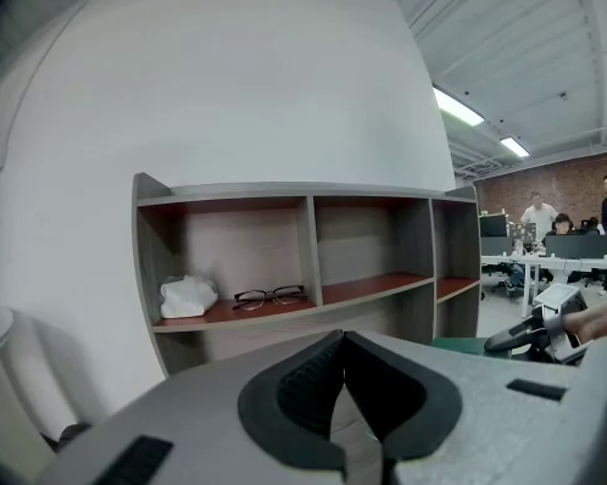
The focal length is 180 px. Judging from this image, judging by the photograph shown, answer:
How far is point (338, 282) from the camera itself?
470 millimetres

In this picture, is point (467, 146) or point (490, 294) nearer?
point (490, 294)

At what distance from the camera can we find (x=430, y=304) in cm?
39.5

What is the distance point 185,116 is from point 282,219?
370mm

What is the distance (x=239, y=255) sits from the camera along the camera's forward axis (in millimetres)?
421

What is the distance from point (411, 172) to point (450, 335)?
0.670m

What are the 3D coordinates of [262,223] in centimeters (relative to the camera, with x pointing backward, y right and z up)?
(-43.2, -9.5, 4.4)

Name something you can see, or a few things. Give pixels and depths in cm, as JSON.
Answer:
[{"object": "book", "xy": [465, 346], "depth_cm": 22.9}]

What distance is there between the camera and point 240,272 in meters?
0.421

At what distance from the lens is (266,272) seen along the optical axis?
1.419 feet

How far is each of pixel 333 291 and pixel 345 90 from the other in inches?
23.47

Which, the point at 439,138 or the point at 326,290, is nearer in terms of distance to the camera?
the point at 326,290

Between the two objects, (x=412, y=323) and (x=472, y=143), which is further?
(x=472, y=143)

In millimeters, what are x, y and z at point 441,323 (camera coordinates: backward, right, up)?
(-560, 533, -327)

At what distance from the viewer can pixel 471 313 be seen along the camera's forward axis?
0.460 meters

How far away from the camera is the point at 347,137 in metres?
0.473

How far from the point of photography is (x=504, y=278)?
2201 millimetres

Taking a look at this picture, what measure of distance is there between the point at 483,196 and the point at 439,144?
5.084 meters
